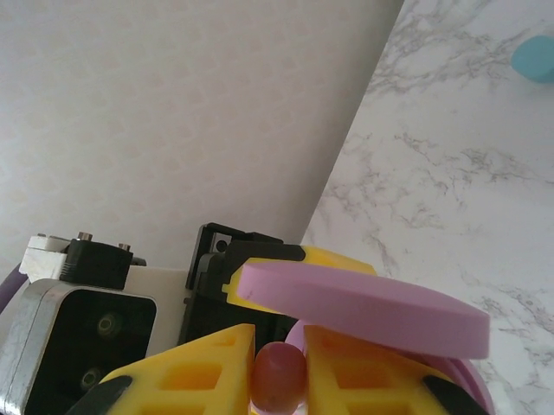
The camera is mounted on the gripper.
the point at 474,264 distance to camera (centimetres) = 39
estimated depth of the point at 455,230 (centimetres) = 43
depth at the point at 80,46 (centimetres) = 54
the point at 310,25 depth estimate (centimetres) = 67
measured depth of the point at 325,298 (centimetres) = 6
farther one between the point at 57,170 and the point at 529,22 = point at 57,170
direct distance the point at 57,170–the point at 80,46 (centimetres) = 21
distance the point at 529,22 to the point at 474,264 (centimetres) = 31
